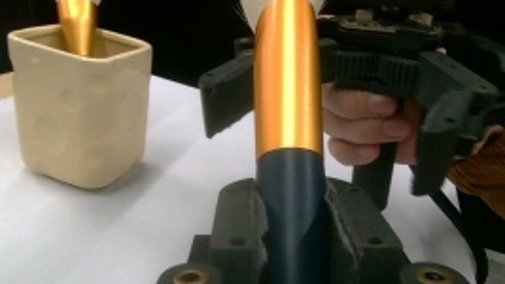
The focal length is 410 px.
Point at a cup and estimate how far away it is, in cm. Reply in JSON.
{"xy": [80, 95], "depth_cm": 28.4}
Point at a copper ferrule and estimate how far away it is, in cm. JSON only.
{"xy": [286, 50], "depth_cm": 9.2}
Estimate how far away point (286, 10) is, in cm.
9.5
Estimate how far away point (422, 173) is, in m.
0.123
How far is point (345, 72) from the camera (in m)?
0.202
